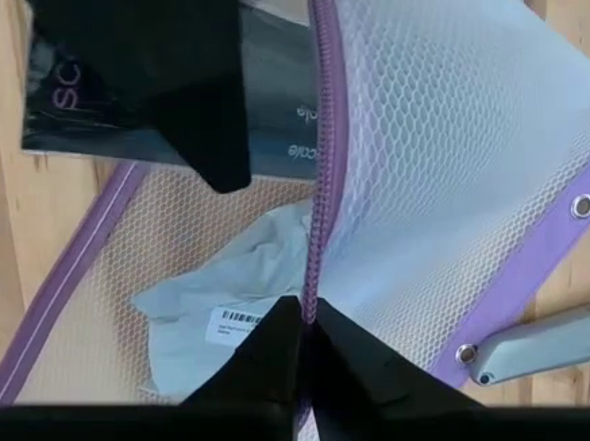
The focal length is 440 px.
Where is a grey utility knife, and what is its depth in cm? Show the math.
Position in the image: (582, 339)
Endpoints: (573, 308), (586, 360)
Apparent span = √((586 - 573)² + (360 - 308)²) = 54 px
Actual span ≈ 3.1 cm
Depth = focal length · actual span / apparent span = 440 · 3.1 / 54 = 25.3 cm
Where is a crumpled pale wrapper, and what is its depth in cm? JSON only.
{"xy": [224, 317], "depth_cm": 24.1}
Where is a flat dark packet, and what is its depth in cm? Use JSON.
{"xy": [281, 119], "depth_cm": 23.4}
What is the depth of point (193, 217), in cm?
24.4
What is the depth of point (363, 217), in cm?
22.2
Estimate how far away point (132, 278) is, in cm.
24.9
